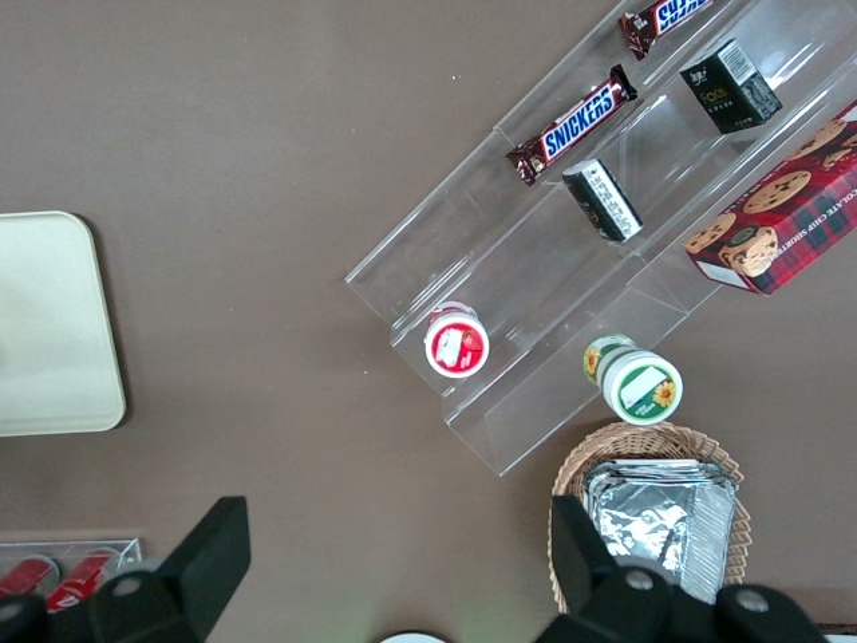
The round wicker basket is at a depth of 61.9 cm.
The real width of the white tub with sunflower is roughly 4.7 cm.
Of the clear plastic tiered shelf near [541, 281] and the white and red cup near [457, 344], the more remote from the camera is the clear plastic tiered shelf.
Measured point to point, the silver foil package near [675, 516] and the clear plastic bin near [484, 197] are 40.8 cm apart.
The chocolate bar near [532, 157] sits 49.0 cm from the camera.
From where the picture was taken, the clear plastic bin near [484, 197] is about 57.9 cm away.
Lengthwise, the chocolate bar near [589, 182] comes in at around 7.0 cm.
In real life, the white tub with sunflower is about 8.3 cm long.
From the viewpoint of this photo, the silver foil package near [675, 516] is 58.7 cm away.
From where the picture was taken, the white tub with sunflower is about 37.7 cm away.
